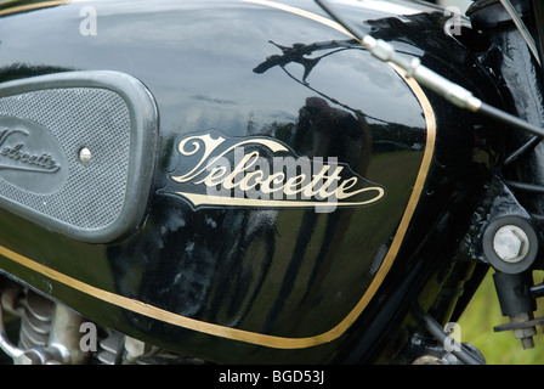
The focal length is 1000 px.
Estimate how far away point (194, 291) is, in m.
0.672
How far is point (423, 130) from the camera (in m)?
0.655
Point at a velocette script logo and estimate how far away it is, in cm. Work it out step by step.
Position in the image: (264, 175)
Opposite edges: (174, 165), (383, 190)
Size in pixels = sqrt((383 - 174)^2 + (190 - 165)^2) = 210 px
Physical size: about 13.6 cm
Distance = focal length * physical size / size in pixels = 1000 * 13.6 / 210 = 64.8 cm
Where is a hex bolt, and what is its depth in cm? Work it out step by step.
Position in the image: (511, 243)
Opposite edges: (502, 227), (520, 260)
Size in pixels = sqrt((520 - 502)^2 + (260 - 227)^2) = 38 px
Physical size: about 2.5 cm
Distance = focal length * physical size / size in pixels = 1000 * 2.5 / 38 = 65.8 cm
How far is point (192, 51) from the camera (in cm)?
66.5
